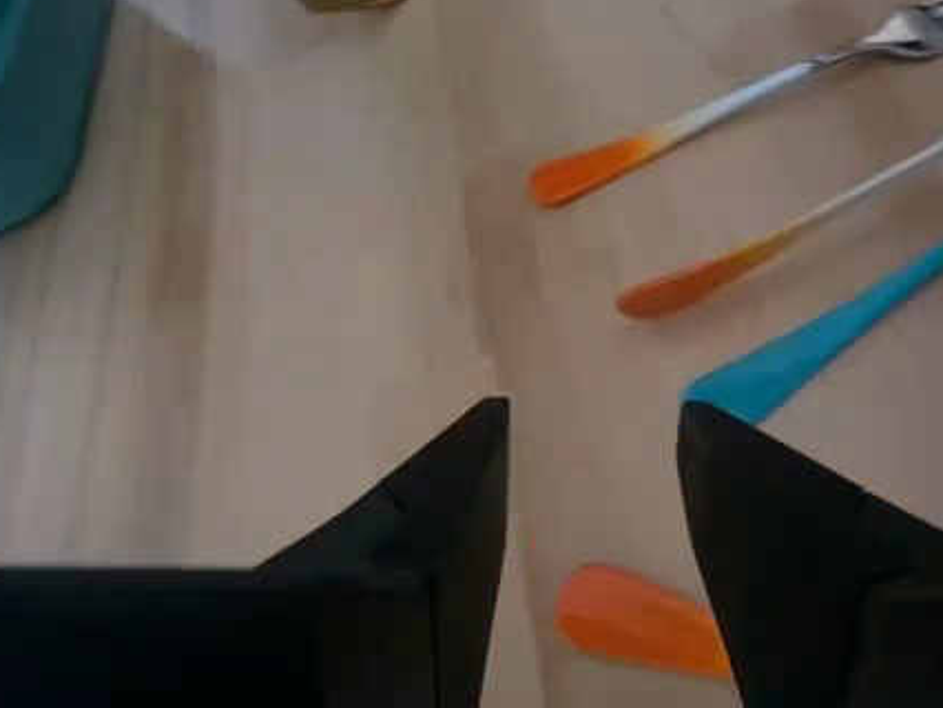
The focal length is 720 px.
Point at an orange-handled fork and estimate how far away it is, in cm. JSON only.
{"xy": [638, 625], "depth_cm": 17.6}
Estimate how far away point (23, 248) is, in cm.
33.4
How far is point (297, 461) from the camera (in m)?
0.232
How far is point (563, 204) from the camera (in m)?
0.240
